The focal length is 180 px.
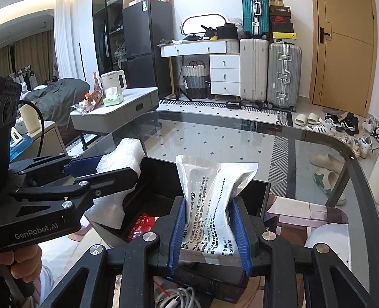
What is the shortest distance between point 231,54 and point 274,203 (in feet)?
6.152

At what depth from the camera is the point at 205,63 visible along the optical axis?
198.2 centimetres

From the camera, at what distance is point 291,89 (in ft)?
5.108

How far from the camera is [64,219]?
83mm

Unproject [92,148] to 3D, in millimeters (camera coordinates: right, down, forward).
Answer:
(-278, -16, 463)

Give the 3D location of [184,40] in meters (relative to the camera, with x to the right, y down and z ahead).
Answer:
(-0.097, -1.326, 1.829)

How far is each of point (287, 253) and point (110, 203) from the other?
0.127 m

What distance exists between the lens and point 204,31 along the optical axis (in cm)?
192.3

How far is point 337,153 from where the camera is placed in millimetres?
341

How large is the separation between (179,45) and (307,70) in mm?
1602

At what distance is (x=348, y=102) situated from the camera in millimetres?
1610

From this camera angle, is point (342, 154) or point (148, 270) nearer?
point (148, 270)

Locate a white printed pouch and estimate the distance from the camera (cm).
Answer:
[211, 199], 11.9 cm

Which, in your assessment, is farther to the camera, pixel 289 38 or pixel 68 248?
pixel 289 38

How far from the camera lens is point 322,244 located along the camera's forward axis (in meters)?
0.058

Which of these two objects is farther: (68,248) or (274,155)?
(274,155)

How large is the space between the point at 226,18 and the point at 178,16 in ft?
2.348

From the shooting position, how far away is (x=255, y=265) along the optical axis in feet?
0.205
